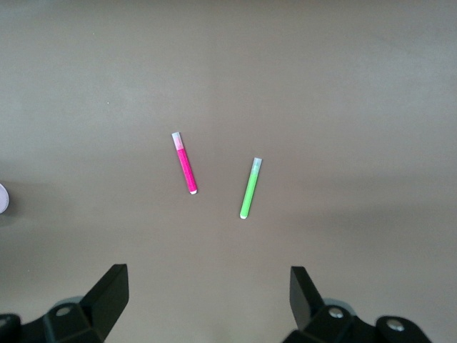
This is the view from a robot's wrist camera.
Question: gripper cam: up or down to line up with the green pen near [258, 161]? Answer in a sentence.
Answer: To point right at the green pen near [258, 161], the image-frame shift for the gripper is up.

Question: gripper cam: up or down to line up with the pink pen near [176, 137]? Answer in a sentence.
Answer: To point right at the pink pen near [176, 137], the image-frame shift for the gripper is up.

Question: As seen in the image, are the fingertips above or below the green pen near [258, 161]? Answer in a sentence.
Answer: The fingertips appear below the green pen near [258, 161] in the image.

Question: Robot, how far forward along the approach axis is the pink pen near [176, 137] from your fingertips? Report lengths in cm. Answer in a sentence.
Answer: The approach-axis offset between the TCP and the pink pen near [176, 137] is 41.5 centimeters.

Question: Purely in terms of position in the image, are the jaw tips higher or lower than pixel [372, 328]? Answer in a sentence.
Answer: The jaw tips are higher in the image.

